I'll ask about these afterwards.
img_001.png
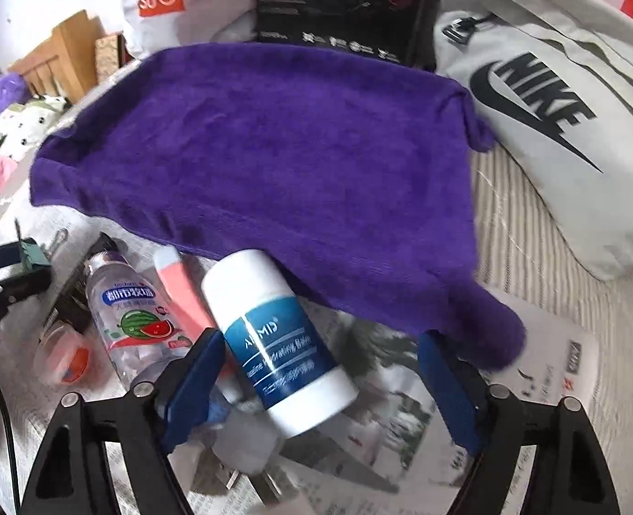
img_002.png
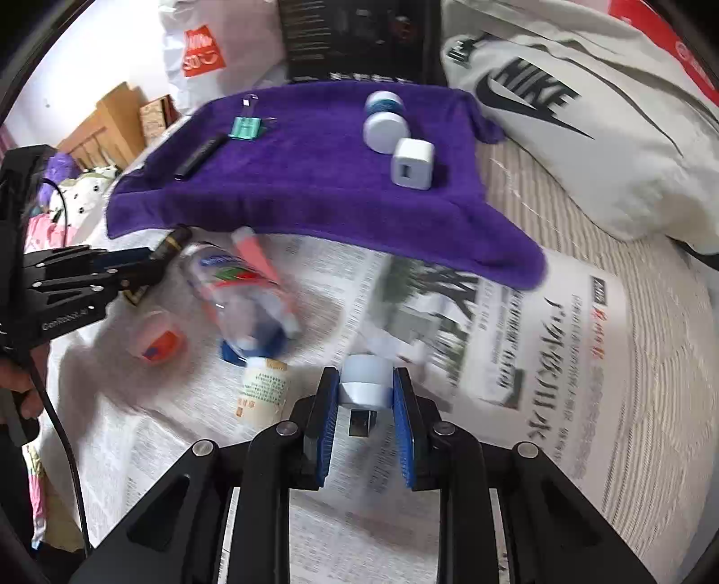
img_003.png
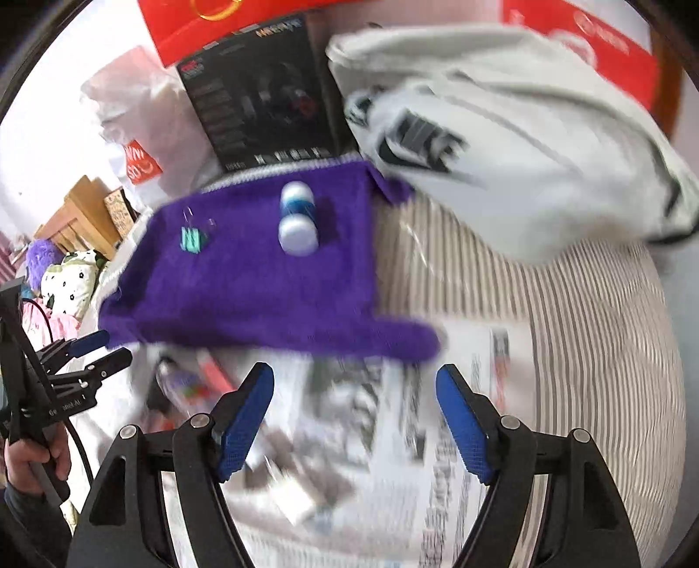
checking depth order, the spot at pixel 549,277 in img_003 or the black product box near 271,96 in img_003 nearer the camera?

The spot at pixel 549,277 in img_003.

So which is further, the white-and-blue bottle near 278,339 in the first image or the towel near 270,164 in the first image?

The towel.

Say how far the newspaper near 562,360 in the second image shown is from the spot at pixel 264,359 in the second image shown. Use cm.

15.9 centimetres.

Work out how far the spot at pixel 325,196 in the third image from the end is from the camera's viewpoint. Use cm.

16.8 centimetres.

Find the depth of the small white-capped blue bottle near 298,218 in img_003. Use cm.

24.0 centimetres.

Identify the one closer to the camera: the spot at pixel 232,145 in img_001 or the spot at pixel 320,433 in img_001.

The spot at pixel 320,433 in img_001.

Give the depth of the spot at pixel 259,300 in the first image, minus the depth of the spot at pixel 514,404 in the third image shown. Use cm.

-5.1 centimetres.

